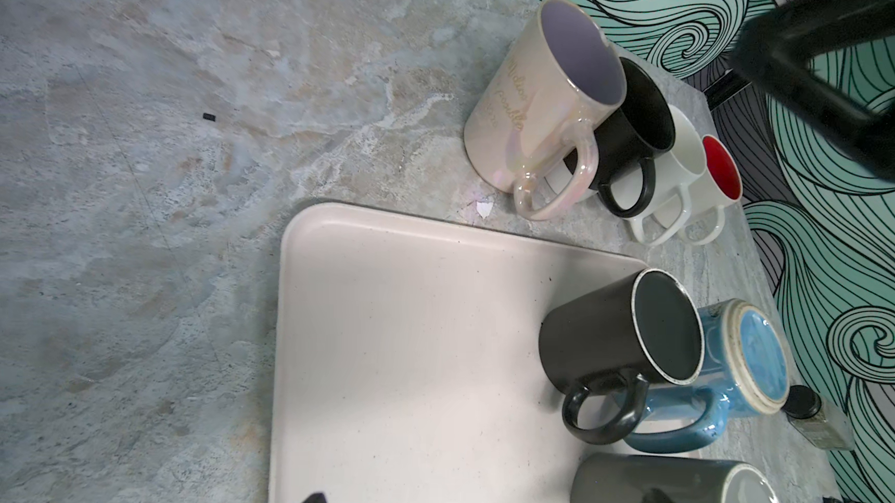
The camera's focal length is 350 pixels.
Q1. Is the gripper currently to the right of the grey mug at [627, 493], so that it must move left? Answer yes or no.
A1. No

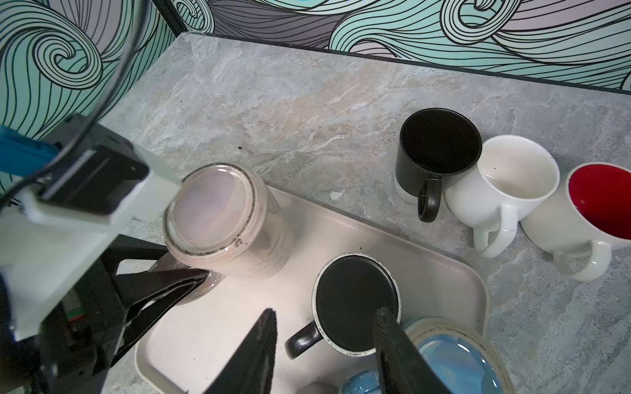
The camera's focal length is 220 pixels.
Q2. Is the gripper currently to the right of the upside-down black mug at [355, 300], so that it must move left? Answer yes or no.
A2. No

